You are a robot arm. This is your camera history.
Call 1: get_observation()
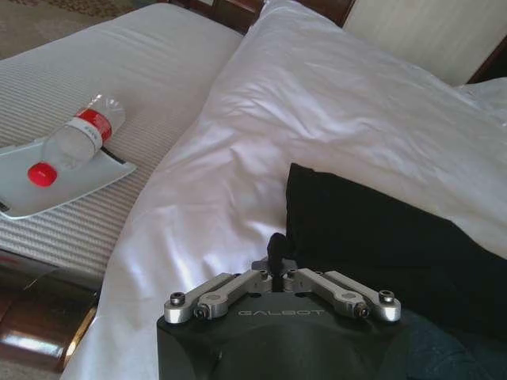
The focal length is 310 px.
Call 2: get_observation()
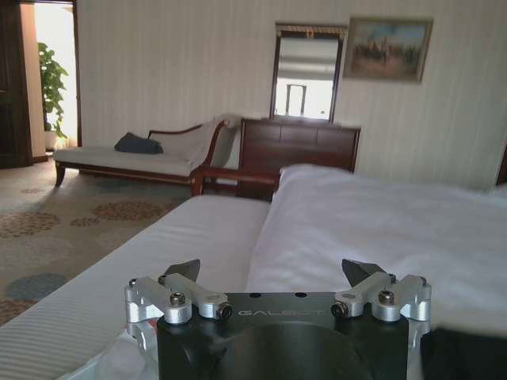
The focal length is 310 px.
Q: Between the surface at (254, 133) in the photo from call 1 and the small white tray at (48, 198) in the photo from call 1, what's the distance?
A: My estimate is 295 mm.
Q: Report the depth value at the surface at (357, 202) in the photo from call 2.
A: About 986 mm.
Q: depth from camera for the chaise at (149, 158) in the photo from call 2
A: I'd estimate 3191 mm.
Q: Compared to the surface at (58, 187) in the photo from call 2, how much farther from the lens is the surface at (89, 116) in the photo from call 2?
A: 600 mm farther.
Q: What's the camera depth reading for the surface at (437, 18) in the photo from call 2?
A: About 3085 mm.
